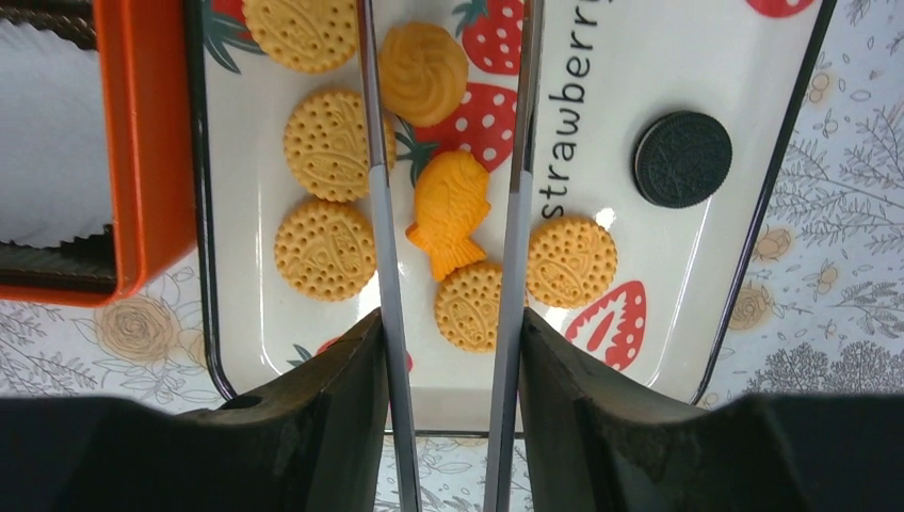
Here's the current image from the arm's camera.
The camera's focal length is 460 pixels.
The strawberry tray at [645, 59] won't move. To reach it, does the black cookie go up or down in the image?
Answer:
up
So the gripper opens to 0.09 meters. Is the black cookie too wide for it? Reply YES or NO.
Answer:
NO
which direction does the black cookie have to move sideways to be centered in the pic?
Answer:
left
